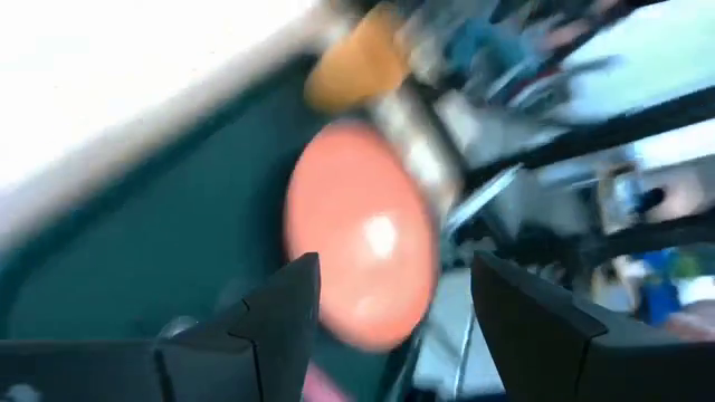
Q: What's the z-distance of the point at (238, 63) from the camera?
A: 33.7 centimeters
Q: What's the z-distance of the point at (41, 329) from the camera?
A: 20.2 centimeters
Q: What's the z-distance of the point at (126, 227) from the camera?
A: 24.3 centimeters
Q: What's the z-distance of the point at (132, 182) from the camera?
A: 24.5 centimeters
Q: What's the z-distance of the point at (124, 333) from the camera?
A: 23.1 centimeters
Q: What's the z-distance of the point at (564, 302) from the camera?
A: 7.1 centimeters
